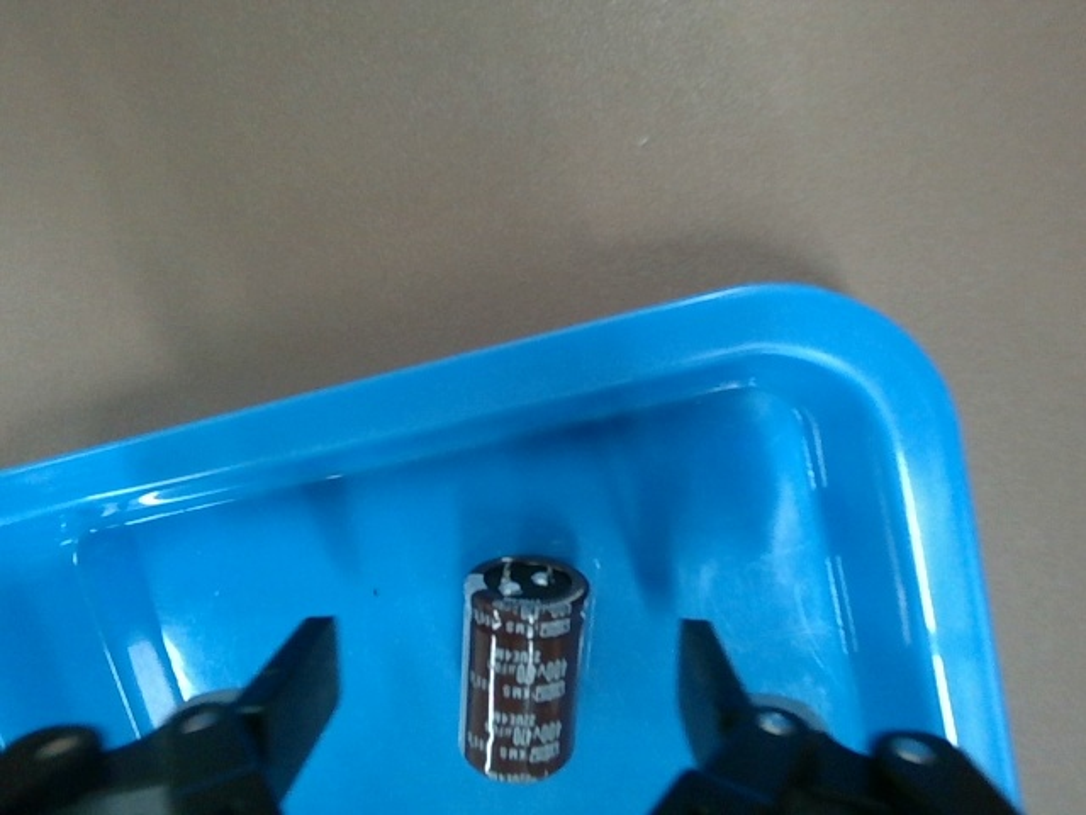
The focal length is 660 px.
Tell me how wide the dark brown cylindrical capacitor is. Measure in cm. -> 2.6 cm
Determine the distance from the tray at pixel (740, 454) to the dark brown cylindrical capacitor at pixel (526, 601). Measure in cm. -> 6.2 cm
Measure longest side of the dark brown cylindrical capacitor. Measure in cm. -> 5.2 cm
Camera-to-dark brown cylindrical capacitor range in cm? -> 14.9 cm
